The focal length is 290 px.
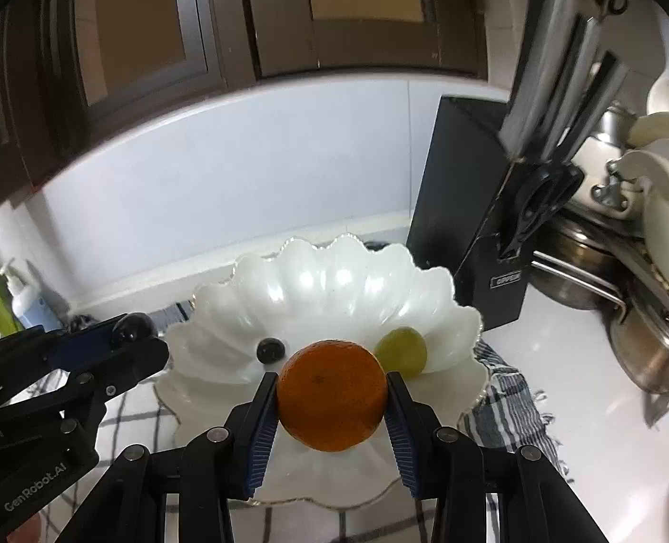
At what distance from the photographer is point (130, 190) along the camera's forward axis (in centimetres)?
29.2

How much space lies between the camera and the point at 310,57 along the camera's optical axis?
0.31 metres

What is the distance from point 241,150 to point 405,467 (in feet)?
1.10

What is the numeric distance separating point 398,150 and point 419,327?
0.23m

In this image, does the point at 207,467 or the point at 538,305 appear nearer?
the point at 207,467

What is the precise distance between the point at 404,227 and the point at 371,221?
0.153 ft

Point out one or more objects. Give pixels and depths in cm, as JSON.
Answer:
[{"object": "firm orange", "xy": [332, 396], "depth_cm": 9.3}, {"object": "fragile-looking bowl", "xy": [323, 277], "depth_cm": 34.0}]

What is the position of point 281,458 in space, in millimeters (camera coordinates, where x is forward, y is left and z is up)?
(197, 42, -148)

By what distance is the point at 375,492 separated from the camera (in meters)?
0.13

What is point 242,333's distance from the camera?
12.01 inches

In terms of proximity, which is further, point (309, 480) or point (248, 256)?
point (248, 256)

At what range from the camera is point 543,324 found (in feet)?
0.94

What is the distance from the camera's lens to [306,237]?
391 mm

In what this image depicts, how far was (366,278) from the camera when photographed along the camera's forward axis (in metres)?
0.33

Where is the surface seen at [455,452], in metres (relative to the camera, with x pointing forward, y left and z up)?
(0.063, -0.033, -0.048)

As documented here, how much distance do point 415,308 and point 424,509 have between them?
0.631ft

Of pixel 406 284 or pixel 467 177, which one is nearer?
pixel 467 177

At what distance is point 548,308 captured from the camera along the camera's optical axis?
12.06 inches
